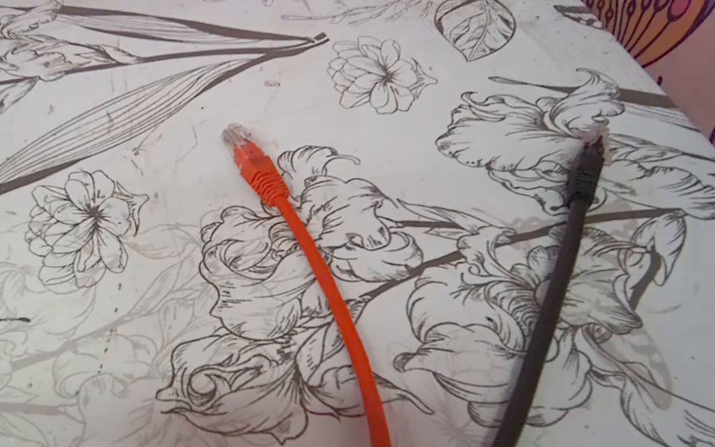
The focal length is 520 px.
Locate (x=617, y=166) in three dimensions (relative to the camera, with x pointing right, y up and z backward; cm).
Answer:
(11.1, 2.3, -28.9)

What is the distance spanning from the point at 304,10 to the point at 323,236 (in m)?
0.173

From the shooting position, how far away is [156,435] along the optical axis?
0.166 metres

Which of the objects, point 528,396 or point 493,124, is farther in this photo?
point 493,124

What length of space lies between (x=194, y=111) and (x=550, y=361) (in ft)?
0.621

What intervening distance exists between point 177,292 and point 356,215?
86 mm

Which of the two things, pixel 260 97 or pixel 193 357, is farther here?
pixel 260 97

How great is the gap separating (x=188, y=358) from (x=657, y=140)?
0.798 feet

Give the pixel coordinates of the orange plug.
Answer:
[242, 146]

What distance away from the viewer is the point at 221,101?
0.912 feet

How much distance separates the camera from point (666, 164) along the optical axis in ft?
0.967

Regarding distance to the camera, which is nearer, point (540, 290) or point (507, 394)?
point (507, 394)

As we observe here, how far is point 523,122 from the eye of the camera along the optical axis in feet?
0.986

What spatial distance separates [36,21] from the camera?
29.9 centimetres

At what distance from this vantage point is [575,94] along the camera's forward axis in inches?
12.64

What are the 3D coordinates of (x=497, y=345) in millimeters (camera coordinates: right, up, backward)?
(47, -42, -216)

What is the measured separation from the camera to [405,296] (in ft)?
0.727

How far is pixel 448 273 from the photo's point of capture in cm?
23.2
